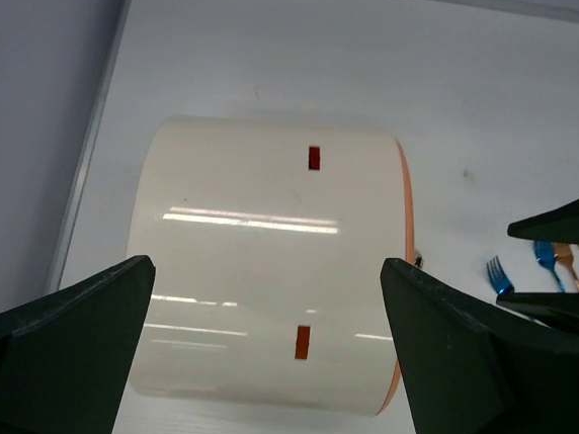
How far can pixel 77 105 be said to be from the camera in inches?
19.64

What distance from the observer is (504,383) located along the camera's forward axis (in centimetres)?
7.1

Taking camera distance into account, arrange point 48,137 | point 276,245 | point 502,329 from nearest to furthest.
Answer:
point 502,329 < point 276,245 < point 48,137

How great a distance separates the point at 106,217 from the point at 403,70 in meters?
0.44

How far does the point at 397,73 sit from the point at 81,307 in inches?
21.21

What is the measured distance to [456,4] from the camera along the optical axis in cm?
57.8

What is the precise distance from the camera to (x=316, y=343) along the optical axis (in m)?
0.24

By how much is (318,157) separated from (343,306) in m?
0.09

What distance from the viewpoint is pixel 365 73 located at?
542 millimetres

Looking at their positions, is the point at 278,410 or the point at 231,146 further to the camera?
the point at 278,410

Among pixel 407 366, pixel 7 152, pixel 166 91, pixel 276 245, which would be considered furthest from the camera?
pixel 166 91

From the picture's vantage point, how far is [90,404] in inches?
3.91

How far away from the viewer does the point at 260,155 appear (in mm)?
241

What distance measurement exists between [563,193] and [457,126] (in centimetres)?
16.2

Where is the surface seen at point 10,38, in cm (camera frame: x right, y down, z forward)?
(-28.1, -17.9, 38.9)

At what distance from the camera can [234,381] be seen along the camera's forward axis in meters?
0.24

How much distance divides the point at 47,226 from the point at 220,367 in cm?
34.7

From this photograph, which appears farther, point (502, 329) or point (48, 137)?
point (48, 137)

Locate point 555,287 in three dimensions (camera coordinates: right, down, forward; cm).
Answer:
(32.8, 8.8, 49.0)

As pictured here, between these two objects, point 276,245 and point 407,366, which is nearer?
point 407,366

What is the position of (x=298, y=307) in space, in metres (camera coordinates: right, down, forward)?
(0.005, 0.053, 0.232)

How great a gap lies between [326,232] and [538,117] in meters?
0.47

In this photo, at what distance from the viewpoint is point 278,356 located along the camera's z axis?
0.24 m
